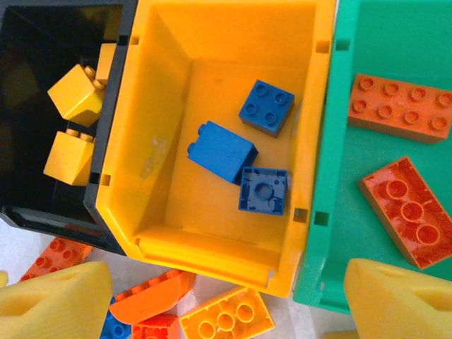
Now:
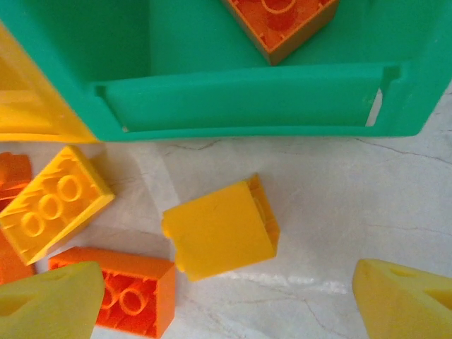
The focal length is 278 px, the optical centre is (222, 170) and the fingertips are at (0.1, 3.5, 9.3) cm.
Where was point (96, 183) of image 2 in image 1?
[270, 316]
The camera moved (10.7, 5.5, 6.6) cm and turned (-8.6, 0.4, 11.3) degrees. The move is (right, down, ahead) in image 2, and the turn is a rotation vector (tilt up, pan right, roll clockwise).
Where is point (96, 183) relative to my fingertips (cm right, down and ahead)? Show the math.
In image 1: (270, 316)
Lens distortion: small
With the camera's turn undone = (270, 316) rotated by (8.6, -0.4, -11.3) degrees = (287, 255)
Disparity in x = 287 - 96 = 191 px
Pixels from centre = 287 - 222 = 65 px
Depth = (focal length * move right - pixels from centre * move ahead) / disparity = (278 * 10.7 - 65 * 6.6) / 191 = (2974.6 - 429) / 191 = 2545.6 / 191 = 13.3 cm
Right of the camera = (x - centre x) * depth / focal length = (96 - 222) * 13.3 / 278 = -6.0 cm
Down from the camera = (y - centre y) * depth / focal length = (183 - 170) * 13.3 / 278 = 0.6 cm
Offset = (right, down, depth) - fingertips = (-6.0, 0.6, 13.3) - (0.1, 3.5, 9.3) = (-6.1, -2.9, 4.0) cm
Would closing now pinch that exact spot? no
